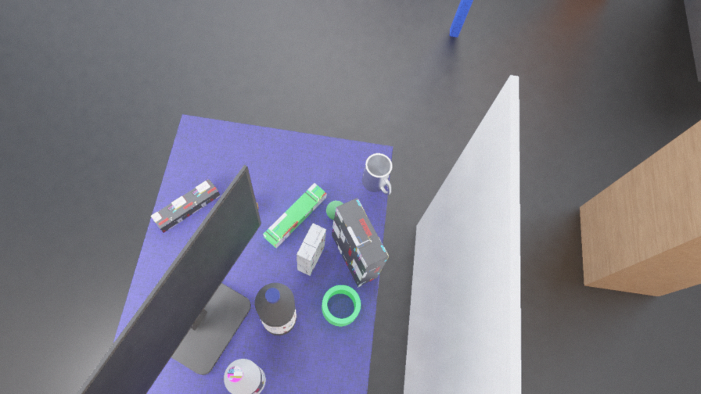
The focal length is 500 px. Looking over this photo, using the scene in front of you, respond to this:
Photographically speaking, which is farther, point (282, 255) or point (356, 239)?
point (282, 255)

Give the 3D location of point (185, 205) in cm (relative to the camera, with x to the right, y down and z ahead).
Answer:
(-45.6, 2.3, 138.7)

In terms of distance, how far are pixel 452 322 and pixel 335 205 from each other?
18.01 inches

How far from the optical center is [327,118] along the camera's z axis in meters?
2.36

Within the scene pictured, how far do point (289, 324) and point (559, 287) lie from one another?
139.9 cm

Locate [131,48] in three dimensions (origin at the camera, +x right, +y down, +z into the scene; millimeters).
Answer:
(-1061, -721, 2422)

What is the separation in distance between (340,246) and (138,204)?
1159mm

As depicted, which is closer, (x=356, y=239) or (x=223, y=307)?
(x=356, y=239)

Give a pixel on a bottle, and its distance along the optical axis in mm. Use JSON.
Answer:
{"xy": [244, 377], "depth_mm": 1024}

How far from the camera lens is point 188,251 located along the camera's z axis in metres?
0.94

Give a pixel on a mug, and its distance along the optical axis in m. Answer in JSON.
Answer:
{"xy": [377, 169], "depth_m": 1.504}

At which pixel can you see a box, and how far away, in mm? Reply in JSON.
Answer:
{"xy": [295, 216], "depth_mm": 1405}

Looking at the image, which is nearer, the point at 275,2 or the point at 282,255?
the point at 282,255

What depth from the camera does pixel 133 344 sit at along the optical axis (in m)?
0.92

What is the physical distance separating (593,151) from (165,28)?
2179mm

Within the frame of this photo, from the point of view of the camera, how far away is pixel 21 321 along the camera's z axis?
6.258 ft

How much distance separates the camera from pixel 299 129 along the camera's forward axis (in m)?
2.33

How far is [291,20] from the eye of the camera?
2567 millimetres

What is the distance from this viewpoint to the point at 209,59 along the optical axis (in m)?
2.44

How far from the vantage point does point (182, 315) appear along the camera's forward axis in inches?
43.20
